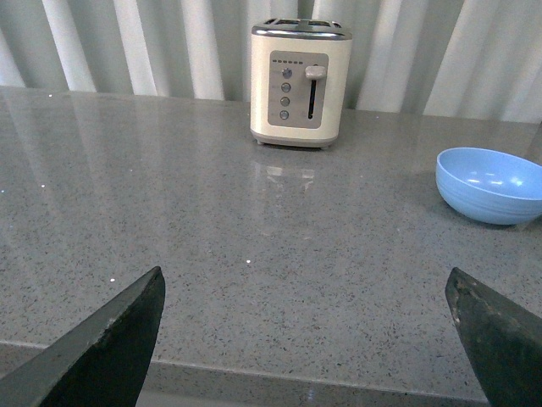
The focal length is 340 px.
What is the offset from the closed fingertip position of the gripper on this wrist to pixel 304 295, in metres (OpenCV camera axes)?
(0.021, 0.055, 0.195)

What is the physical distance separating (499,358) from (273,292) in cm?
22.8

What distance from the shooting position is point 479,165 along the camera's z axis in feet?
1.508

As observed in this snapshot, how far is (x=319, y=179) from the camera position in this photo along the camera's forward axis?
493mm

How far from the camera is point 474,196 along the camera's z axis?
369 millimetres

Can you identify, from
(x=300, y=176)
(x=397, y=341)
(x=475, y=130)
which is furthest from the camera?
(x=475, y=130)

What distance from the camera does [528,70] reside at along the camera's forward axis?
0.716m

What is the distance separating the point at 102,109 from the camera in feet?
2.473

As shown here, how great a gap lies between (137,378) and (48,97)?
970 millimetres

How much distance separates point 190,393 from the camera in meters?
0.248

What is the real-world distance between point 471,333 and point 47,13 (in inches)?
38.92

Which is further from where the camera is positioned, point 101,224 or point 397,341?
point 101,224

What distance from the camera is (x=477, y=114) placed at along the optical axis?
0.783 m

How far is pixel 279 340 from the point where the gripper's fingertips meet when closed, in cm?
17.4

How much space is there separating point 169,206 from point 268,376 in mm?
252

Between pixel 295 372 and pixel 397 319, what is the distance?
99 millimetres

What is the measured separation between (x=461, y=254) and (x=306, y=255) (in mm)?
163

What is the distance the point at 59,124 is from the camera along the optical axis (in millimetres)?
664

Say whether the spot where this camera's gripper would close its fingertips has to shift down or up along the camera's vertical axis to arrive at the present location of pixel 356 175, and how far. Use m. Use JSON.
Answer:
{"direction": "up", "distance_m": 0.072}

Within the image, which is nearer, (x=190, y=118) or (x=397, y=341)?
(x=397, y=341)

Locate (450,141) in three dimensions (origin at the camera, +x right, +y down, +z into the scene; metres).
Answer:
(0.352, -0.132, 0.659)

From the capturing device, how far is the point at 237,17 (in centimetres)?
72.9

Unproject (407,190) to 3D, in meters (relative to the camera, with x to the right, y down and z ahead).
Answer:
(0.192, -0.025, 0.472)

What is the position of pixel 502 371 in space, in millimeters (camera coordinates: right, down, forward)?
(55, 39, 80)

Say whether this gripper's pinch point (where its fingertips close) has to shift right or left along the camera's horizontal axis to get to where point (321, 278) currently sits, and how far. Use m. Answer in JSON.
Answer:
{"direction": "right", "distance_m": 0.038}

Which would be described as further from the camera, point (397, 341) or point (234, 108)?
point (234, 108)

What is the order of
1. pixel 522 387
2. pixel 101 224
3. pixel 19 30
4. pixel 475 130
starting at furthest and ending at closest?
pixel 19 30
pixel 475 130
pixel 101 224
pixel 522 387
